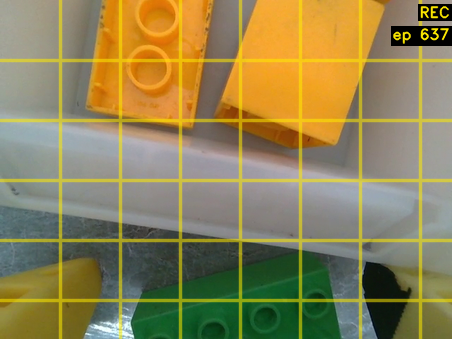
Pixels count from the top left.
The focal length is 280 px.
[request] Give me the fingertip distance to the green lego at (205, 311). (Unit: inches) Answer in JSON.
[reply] {"result_in": 0.6}
